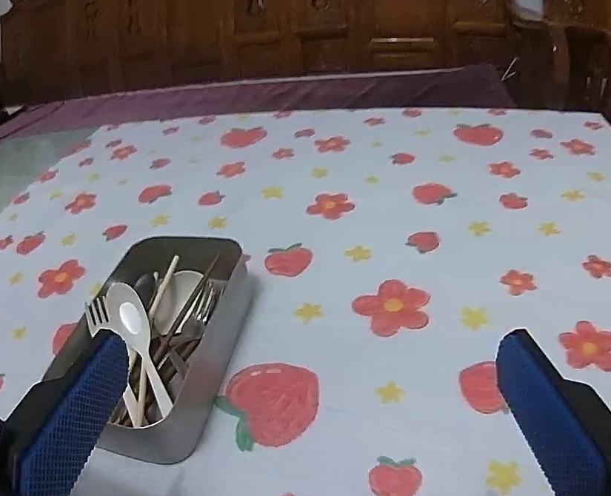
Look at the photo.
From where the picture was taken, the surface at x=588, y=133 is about 24.5 inches away.
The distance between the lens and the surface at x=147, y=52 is 58.3 inches.
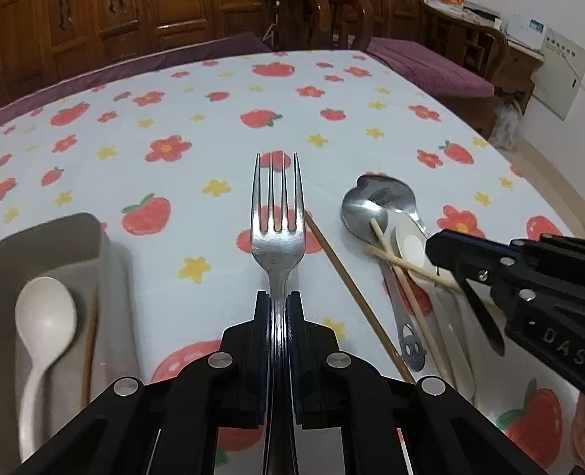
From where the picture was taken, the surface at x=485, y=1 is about 42.5 inches away.
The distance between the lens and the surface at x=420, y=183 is 12.2 inches.
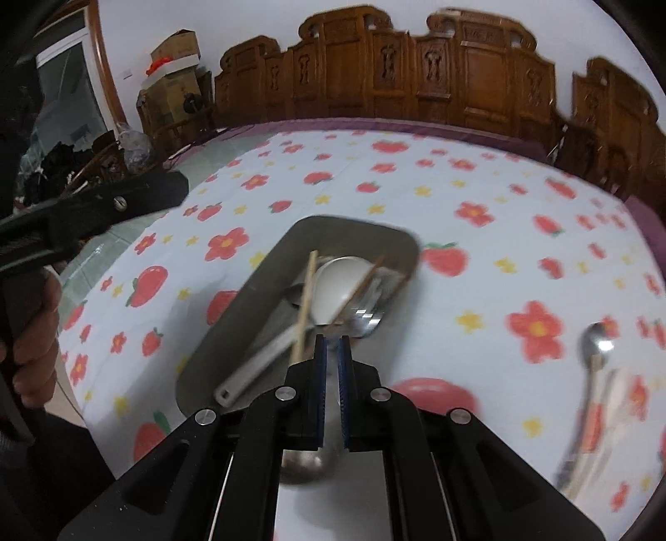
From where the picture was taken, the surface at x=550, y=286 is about 8.1 inches away.
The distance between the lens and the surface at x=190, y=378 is 6.1 inches.
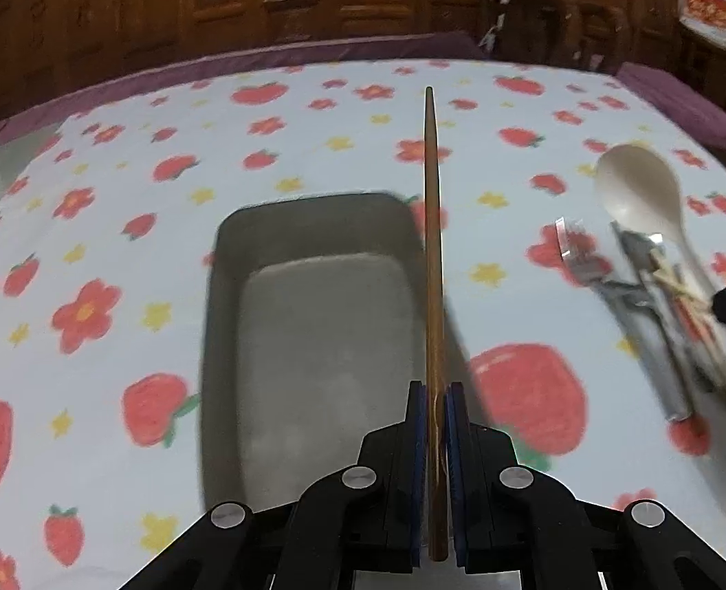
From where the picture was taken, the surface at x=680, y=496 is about 6.7 inches away.
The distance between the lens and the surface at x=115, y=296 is 11.4 inches.
